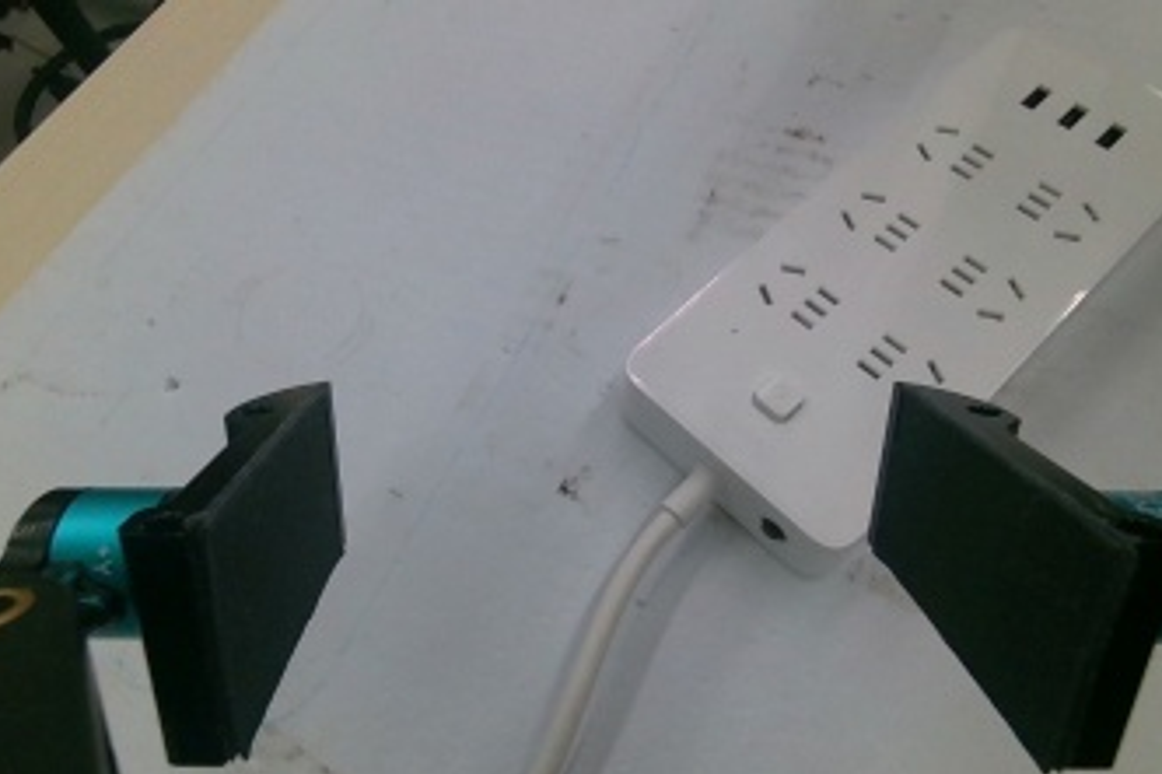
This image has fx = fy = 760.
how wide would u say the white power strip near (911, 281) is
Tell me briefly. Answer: The white power strip near (911, 281) measures 8.7 centimetres across.
